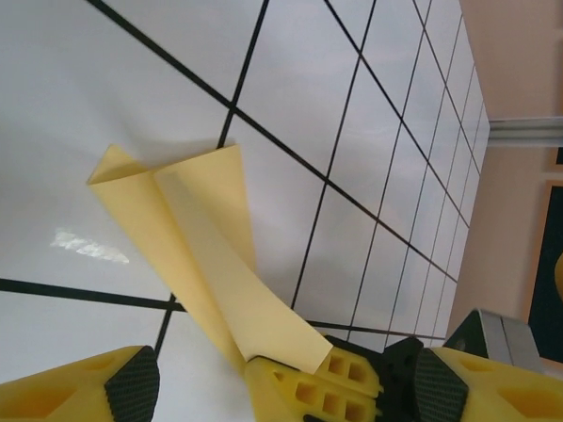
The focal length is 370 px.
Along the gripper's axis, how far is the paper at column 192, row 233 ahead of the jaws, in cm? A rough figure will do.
8 cm ahead.
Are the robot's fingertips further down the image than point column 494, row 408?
No.
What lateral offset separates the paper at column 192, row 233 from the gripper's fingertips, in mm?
41 mm to the left.
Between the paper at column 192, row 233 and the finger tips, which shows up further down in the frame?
The finger tips are further down in the frame.
